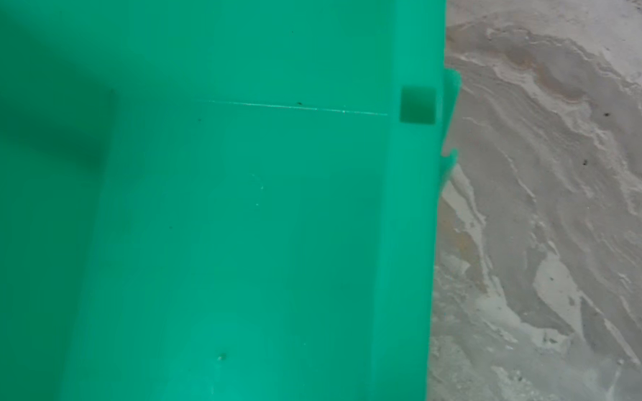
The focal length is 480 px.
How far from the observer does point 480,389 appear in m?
0.217

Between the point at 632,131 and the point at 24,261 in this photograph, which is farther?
the point at 632,131

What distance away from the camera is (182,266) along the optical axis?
0.163 m

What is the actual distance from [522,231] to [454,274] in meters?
0.041

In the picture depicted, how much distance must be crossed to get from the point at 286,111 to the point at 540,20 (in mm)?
182

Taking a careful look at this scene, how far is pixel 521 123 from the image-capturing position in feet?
0.803

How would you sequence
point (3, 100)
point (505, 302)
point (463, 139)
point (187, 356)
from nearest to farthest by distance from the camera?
point (3, 100), point (187, 356), point (505, 302), point (463, 139)

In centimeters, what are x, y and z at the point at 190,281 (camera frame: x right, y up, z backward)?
(-3.9, -2.3, -16.1)

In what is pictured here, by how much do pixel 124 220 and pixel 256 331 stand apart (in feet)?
0.178

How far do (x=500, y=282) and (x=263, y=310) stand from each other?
12.5 cm

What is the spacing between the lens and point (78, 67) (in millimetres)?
150

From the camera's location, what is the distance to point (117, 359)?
0.523 feet

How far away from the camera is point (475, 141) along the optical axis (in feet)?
0.802

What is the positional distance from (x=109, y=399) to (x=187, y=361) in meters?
0.023

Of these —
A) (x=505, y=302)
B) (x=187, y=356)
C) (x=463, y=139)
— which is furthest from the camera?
(x=463, y=139)

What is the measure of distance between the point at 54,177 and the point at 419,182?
11.2cm

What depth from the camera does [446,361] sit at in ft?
0.724

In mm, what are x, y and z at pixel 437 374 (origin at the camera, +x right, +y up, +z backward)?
(54, -73, -220)

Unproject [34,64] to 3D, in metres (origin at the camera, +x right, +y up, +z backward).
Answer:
(-0.074, 0.034, -0.138)

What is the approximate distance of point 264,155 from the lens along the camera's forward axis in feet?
0.534

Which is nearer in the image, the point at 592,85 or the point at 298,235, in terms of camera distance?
the point at 298,235

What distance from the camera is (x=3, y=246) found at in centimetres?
13.8
